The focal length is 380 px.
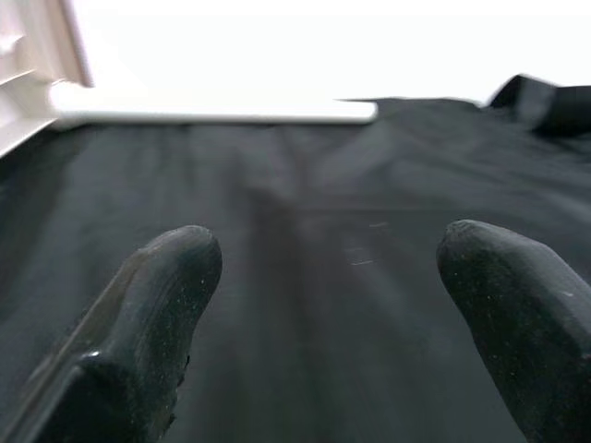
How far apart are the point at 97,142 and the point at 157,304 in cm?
35.3

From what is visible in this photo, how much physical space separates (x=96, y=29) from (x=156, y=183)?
292 millimetres

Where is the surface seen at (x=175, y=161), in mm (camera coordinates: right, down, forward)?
(-110, -56, 343)

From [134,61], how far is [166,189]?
0.919 feet

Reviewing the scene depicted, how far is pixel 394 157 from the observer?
0.39m

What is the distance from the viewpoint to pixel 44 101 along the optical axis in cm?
35.7

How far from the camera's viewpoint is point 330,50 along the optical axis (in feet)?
1.68

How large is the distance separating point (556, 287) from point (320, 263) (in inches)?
6.46

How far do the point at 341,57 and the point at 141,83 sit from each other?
0.27 meters

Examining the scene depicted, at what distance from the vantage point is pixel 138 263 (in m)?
0.07

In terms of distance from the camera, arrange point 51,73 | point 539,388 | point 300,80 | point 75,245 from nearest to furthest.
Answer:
1. point 539,388
2. point 75,245
3. point 51,73
4. point 300,80

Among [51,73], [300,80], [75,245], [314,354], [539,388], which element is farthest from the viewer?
[300,80]

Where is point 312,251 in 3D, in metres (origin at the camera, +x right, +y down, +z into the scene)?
(0.009, 0.018, 0.234)

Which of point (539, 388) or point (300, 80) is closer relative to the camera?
point (539, 388)

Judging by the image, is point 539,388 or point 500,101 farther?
point 500,101

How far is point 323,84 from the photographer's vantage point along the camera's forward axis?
1.730 ft

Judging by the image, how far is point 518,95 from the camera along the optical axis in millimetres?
562

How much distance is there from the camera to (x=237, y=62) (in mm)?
496

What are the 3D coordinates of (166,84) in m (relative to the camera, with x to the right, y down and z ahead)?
(-0.173, -0.184, 0.498)

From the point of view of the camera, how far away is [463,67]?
55.2 centimetres

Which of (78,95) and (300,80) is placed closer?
(78,95)

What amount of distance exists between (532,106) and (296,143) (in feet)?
1.17

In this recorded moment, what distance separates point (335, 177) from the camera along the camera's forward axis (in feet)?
1.09
